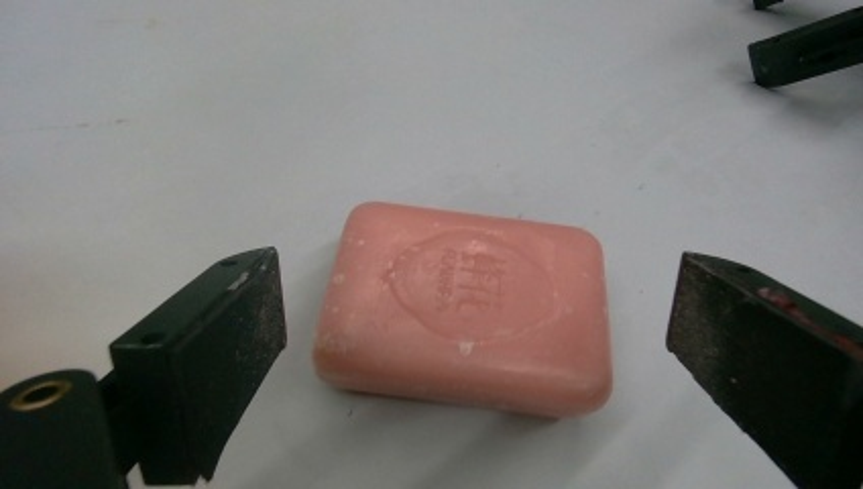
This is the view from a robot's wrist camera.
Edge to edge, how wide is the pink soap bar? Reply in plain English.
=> That'd be about 5.2 centimeters.
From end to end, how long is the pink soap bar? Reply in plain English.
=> around 7.4 centimeters
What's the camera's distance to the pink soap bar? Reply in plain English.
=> It's 11.3 centimeters away.
